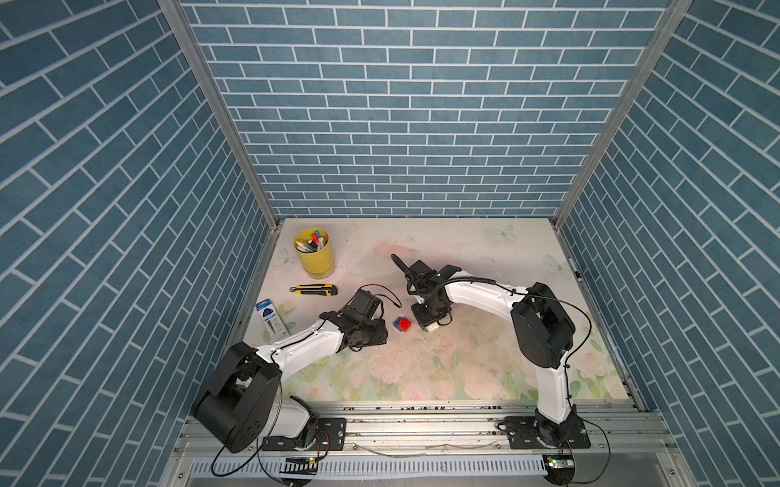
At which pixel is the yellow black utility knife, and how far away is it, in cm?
(328, 289), 100.9 cm
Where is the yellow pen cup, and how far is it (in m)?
(313, 245), 1.010 m
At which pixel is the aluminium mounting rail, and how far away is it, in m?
(392, 427), 0.768 m
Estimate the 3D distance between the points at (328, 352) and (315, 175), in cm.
71.1
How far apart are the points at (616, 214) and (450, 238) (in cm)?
54.8
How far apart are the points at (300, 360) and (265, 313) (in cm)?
51.0
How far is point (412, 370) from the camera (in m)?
0.86
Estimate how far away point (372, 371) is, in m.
0.85
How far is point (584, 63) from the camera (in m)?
0.82
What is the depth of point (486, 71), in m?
0.83
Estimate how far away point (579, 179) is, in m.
1.10
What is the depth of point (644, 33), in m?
0.77
